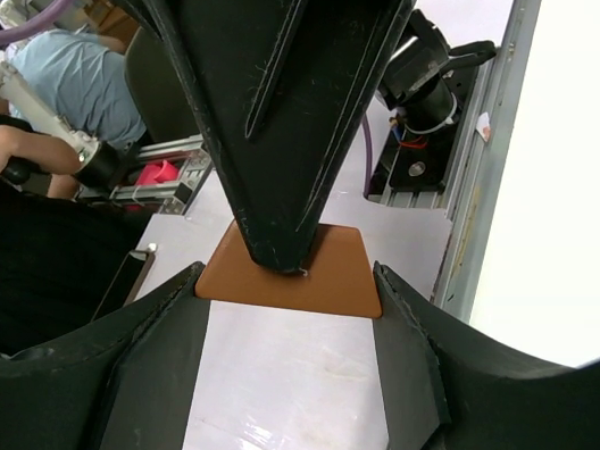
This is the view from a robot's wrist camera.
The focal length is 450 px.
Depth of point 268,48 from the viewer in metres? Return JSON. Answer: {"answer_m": 0.107}
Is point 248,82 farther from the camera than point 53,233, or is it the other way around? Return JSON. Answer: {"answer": "point 53,233"}
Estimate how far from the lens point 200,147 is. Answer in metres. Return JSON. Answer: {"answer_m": 0.859}
